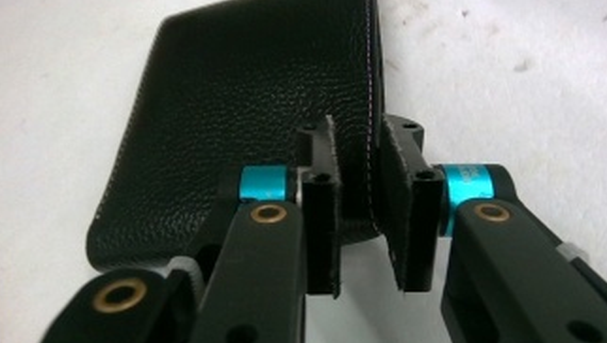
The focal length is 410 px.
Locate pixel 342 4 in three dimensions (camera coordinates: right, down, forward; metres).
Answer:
(0.014, -0.058, 0.142)

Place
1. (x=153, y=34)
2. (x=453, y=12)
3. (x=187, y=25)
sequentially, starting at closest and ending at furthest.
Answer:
(x=453, y=12) → (x=187, y=25) → (x=153, y=34)

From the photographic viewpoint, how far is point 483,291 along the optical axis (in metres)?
0.063

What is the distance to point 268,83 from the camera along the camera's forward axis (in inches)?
5.30

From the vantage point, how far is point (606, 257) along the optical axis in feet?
0.307

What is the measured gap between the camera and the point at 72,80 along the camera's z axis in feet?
0.667

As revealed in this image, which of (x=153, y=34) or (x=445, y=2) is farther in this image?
(x=153, y=34)

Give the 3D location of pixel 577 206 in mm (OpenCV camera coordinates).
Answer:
(71, 9, 101)

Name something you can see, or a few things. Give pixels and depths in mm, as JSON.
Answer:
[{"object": "wallet", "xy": [255, 108], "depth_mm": 131}]

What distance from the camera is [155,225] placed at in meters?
0.122

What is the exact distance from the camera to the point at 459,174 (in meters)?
0.084

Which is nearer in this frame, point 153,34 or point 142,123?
point 142,123

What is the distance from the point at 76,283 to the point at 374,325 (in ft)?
0.336

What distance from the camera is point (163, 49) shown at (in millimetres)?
169

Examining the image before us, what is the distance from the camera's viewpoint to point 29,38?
23.7cm

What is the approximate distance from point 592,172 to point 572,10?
0.061 meters

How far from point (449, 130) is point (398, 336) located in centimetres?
6.2

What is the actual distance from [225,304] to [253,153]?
70mm
